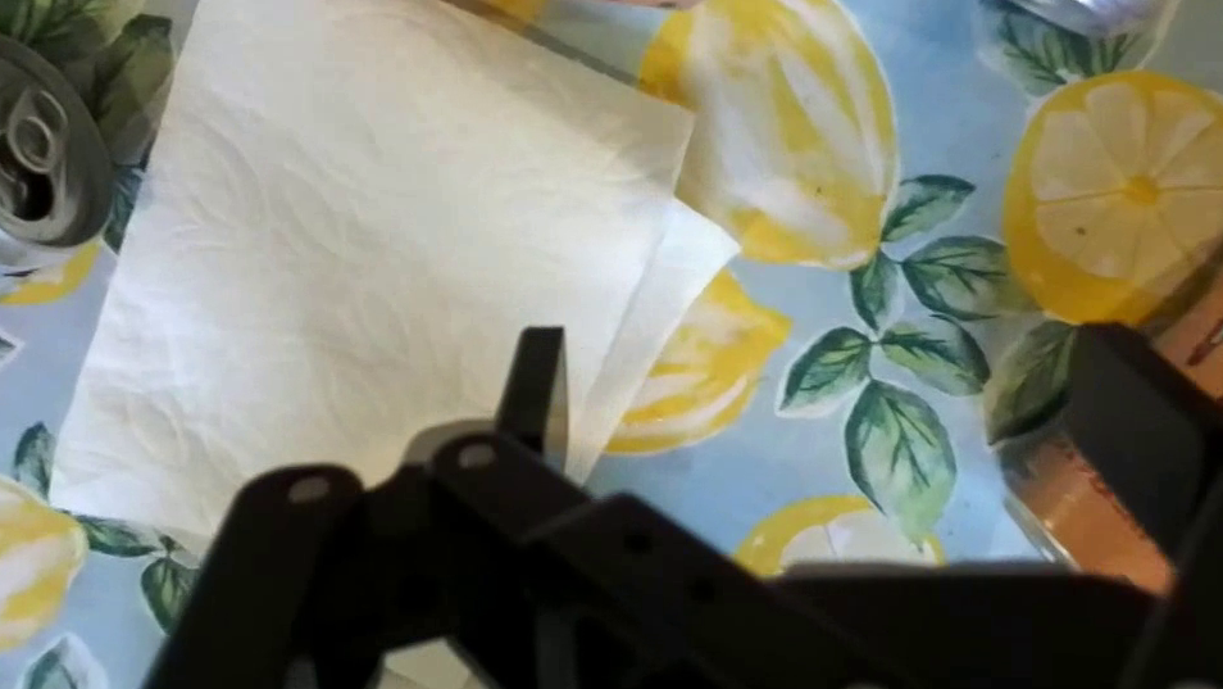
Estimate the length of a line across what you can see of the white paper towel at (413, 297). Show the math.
True size ≈ 14.8 cm
Opposite edges: (138, 208), (645, 373)
Size in pixels = √((645 − 138)² + (373 − 208)²) = 533 px
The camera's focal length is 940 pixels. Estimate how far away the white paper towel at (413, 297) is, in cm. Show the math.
Distance = focal length × true size / size in pixels = 940 × 14.8 / 533 = 26.1 cm
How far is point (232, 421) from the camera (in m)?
0.278
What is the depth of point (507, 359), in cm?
27.6
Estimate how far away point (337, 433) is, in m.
0.281
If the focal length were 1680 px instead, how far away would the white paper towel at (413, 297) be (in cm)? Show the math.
Distance = focal length × true size / size in pixels = 1680 × 14.8 / 533 = 46.6 cm
